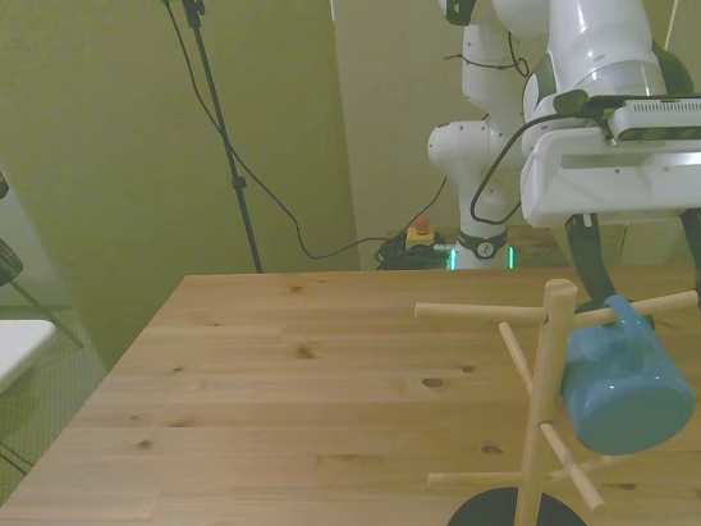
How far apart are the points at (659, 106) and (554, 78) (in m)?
0.123
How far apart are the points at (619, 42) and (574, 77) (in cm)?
4.4
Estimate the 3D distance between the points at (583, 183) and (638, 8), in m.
0.179
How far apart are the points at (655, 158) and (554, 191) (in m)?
0.104
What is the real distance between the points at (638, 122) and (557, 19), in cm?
14.6
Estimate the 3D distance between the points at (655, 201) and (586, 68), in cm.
13.7
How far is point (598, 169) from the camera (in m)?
0.430
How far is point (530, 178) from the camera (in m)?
0.433
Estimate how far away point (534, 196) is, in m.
0.423
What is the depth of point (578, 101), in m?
0.431
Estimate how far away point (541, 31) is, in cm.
66.8
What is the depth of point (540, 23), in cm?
66.0
